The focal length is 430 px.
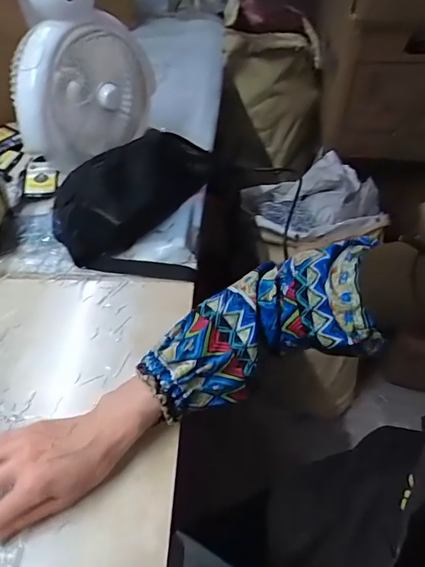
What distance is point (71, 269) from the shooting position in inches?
23.12

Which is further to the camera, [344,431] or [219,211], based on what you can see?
[344,431]

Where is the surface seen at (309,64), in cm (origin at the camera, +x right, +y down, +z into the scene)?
(24.6, -55.2, 109.0)

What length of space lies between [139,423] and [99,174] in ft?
1.15

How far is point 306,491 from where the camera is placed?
1.858 ft

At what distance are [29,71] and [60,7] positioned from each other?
0.09 metres

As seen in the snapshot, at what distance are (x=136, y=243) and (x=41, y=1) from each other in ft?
1.11

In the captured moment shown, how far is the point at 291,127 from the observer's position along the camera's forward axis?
4.099ft

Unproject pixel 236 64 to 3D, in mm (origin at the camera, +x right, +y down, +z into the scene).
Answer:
(59, -530, 1046)

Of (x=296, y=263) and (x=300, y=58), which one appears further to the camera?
(x=300, y=58)

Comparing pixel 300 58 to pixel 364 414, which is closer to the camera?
pixel 300 58

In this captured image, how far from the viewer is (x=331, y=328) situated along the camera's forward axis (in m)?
0.38

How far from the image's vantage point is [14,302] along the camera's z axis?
1.804 ft

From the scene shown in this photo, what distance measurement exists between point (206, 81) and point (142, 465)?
33.77 inches

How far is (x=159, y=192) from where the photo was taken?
65.0cm

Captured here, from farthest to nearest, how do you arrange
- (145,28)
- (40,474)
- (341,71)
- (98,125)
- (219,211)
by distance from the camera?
1. (145,28)
2. (341,71)
3. (219,211)
4. (98,125)
5. (40,474)

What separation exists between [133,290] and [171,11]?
1046 millimetres

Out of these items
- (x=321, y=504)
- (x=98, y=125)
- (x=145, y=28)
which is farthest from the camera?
(x=145, y=28)

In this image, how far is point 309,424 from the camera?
1.19m

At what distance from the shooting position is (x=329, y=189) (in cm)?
97.0

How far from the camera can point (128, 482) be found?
40.4 cm

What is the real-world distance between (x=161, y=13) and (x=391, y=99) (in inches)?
29.50

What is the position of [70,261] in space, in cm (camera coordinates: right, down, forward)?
(-19.4, -3.0, 59.1)
